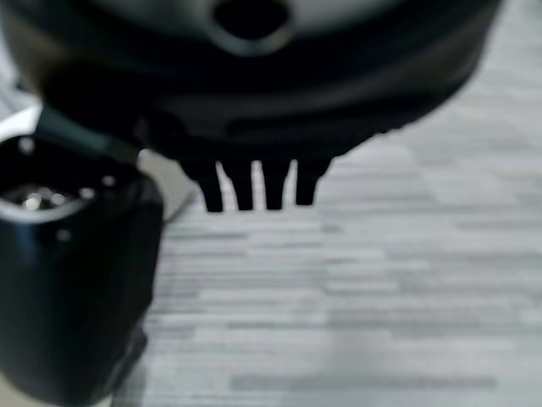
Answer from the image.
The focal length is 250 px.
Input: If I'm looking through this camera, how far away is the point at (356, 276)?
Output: The camera is 0.675m from the point at (356, 276).
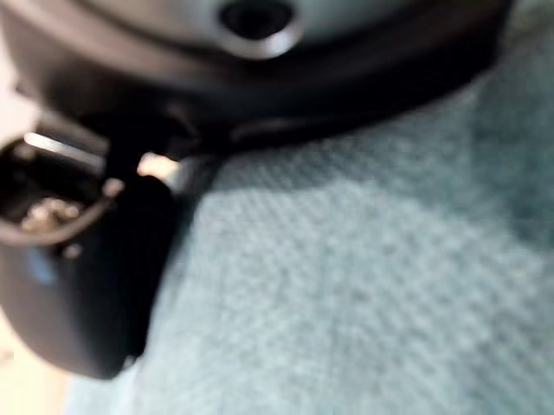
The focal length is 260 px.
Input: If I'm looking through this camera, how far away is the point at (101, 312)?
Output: The camera is 0.072m from the point at (101, 312).
